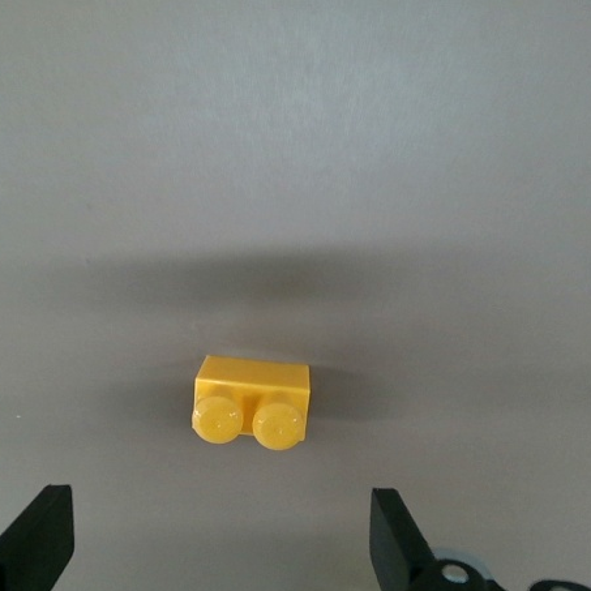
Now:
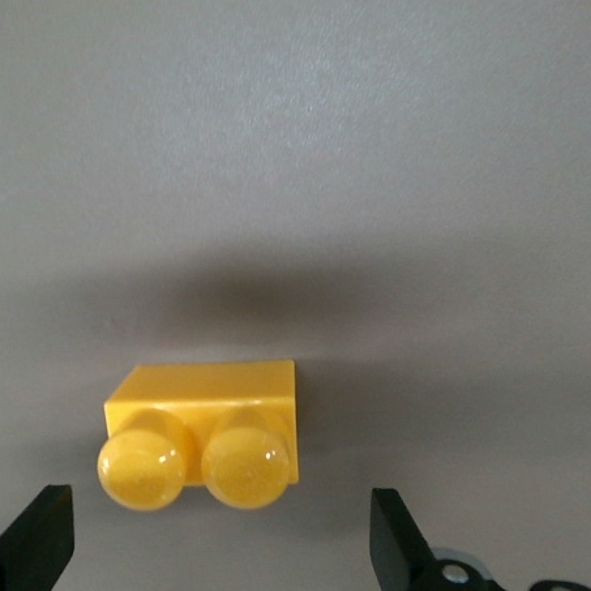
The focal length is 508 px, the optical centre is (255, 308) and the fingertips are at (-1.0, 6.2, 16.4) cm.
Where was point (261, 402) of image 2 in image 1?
[288, 389]
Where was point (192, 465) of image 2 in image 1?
[247, 420]
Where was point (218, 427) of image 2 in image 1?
[262, 401]
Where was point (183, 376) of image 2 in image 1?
[238, 367]
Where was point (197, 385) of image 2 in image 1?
[249, 374]
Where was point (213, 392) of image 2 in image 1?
[259, 379]
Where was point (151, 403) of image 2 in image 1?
[223, 382]
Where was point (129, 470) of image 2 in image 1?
[212, 418]
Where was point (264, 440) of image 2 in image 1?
[290, 411]
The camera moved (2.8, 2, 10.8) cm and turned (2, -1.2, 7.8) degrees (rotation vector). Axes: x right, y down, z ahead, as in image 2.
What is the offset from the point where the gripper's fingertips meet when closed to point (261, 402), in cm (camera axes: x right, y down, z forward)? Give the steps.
In image 1: (288, 389)
Lens distortion: small
Corrected for the turn = (288, 389) rotated by (-2, 1.2, -7.8) degrees = (311, 401)
Parallax in x = 311 − 261 = 50 px
Pixels from centre = 311 − 255 = 56 px
Depth = (focal length × move right − pixels from centre × move ahead) / parallax = (508 × 2.8 − 56 × 10.8) / 50 = (1422.4 − 604.8) / 50 = 817.6 / 50 = 16.4 cm
Right of the camera = (x − centre x) × depth / focal length = (261 − 255) × 16.4 / 508 = 0.2 cm
Down from the camera = (y − centre y) × depth / focal length = (402 − 308) × 16.4 / 508 = 3.0 cm
Offset = (right, down, depth) − fingertips = (0.2, 3.0, 16.4) − (-1.0, 6.2, 16.4) = (1.2, -3.2, 0.0) cm
Would closing now pinch that exact spot? no
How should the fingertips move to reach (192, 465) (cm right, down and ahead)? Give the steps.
In image 1: (247, 420)
Lens distortion: small
Corrected for the turn = (247, 420) rotated by (-2, 1.2, -7.8) degrees = (274, 438)
Parallax in x = 274 − 192 = 82 px
Pixels from centre = 274 − 255 = 19 px
Depth = (focal length × move right − pixels from centre × move ahead) / parallax = (508 × 2.8 − 19 × 10.8) / 82 = (1422.4 − 205.2) / 82 = 1217.2 / 82 = 14.8 cm
Right of the camera = (x − centre x) × depth / focal length = (192 − 255) × 14.8 / 508 = -1.8 cm
Down from the camera = (y − centre y) × depth / focal length = (465 − 308) × 14.8 / 508 = 4.6 cm
Offset = (right, down, depth) − fingertips = (-1.8, 4.6, 14.8) − (-1.0, 6.2, 16.4) = (-0.8, -1.6, -1.6) cm
Would closing now pinch that exact spot? maybe
